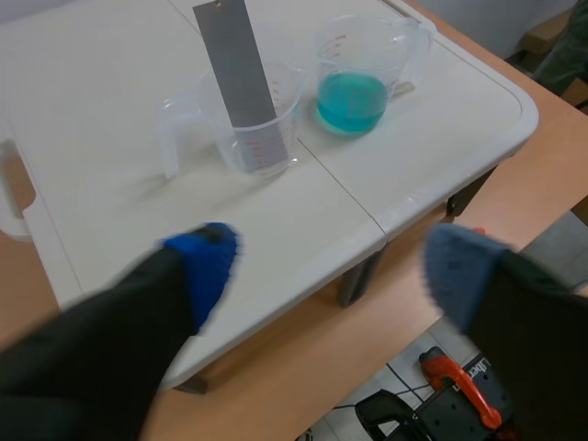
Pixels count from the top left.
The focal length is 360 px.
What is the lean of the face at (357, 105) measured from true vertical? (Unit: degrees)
2°
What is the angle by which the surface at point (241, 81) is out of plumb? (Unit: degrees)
36°
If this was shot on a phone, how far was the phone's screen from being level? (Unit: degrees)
30°
